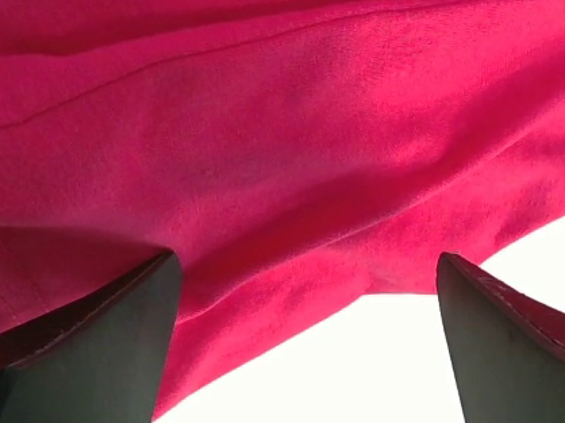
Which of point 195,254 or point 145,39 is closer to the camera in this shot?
point 145,39

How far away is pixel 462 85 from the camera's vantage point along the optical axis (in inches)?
6.04

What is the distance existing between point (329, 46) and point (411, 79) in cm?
2.8

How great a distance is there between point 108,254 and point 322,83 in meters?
0.069

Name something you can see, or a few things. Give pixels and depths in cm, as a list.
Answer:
- magenta shirt (322, 73): 13.1 cm

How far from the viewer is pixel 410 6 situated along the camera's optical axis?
0.434ft

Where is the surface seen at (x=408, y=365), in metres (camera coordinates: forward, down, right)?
(0.251, 0.073, 0.060)

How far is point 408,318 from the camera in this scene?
0.227 metres

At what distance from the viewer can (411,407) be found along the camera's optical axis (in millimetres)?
278

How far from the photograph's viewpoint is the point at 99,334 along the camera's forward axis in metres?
0.097

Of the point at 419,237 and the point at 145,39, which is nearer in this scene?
the point at 145,39

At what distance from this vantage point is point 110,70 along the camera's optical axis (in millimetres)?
115

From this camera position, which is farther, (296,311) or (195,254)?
(296,311)

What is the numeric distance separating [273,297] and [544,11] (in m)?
0.117

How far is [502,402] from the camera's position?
97mm

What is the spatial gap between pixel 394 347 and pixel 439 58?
13.9 cm

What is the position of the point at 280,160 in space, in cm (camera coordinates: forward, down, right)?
(13.9, -1.3, 0.0)

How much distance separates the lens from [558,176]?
0.191 m
